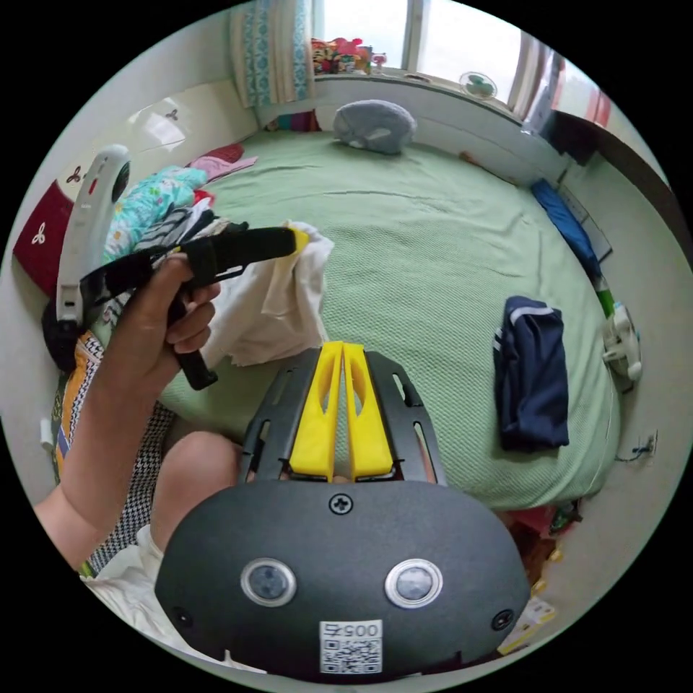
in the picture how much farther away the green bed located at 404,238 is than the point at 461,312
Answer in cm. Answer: The green bed located at 404,238 is 7.5 centimetres farther back.
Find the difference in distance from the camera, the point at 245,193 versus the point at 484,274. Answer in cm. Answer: By about 14.4 centimetres.
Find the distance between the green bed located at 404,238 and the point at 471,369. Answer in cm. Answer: Somewhere around 33.9 centimetres.
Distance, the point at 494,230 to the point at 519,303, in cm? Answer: Somewhere around 35.3 centimetres.
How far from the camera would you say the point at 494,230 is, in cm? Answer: Maybe 48.3 centimetres.
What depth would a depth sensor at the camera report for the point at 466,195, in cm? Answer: The camera is 57.6 centimetres from the point at 466,195.
